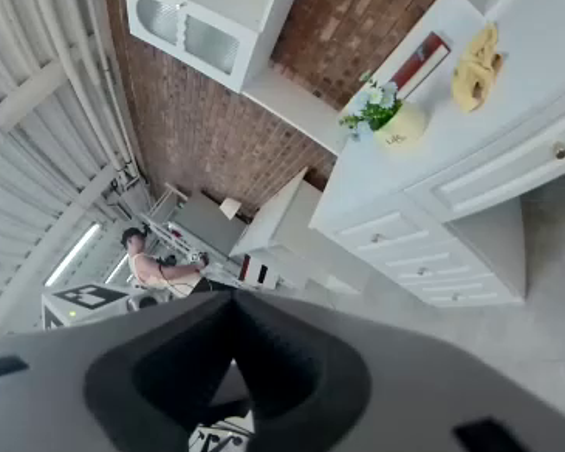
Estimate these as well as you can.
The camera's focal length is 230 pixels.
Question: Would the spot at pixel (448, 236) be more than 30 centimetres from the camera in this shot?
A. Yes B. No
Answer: A

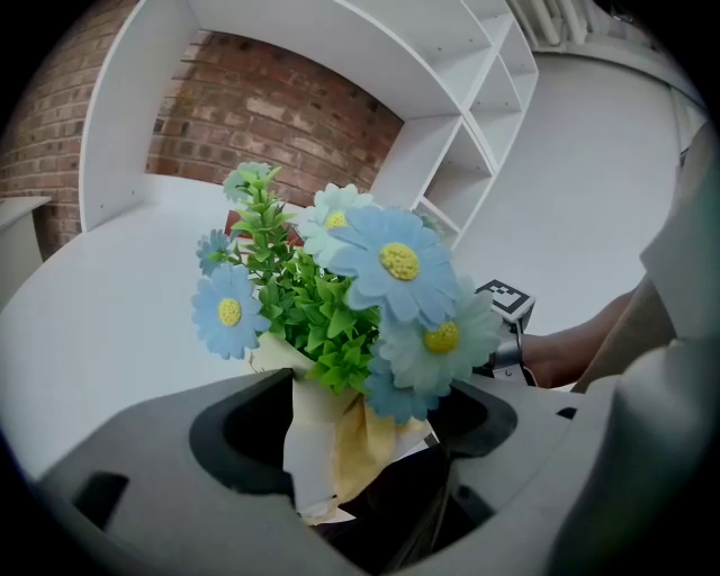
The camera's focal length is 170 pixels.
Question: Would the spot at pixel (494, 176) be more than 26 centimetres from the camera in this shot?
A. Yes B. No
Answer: A

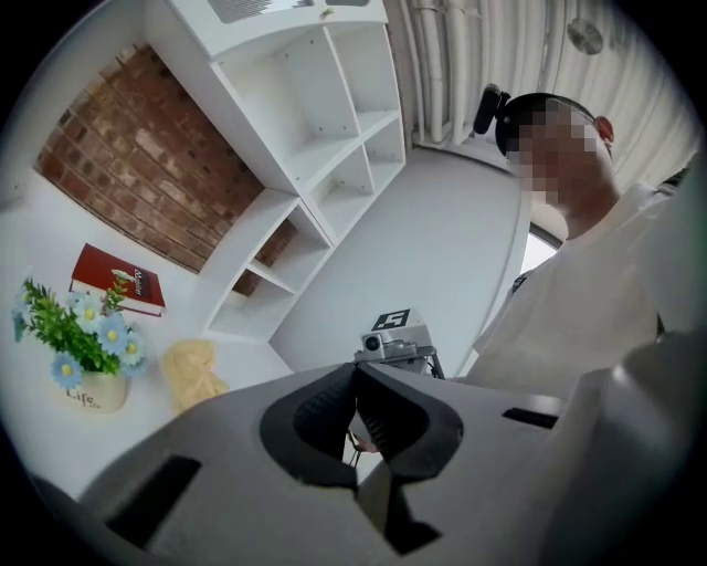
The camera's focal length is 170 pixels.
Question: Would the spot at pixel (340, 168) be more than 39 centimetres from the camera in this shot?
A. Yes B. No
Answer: A

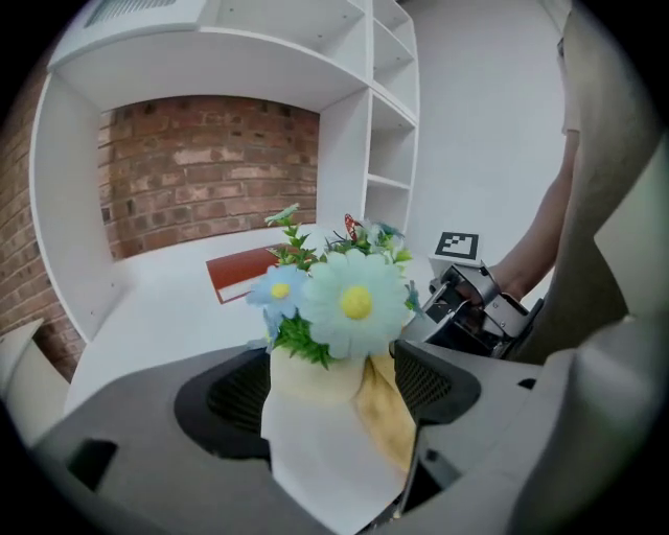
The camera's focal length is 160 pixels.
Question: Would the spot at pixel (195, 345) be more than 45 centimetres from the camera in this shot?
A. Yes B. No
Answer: B

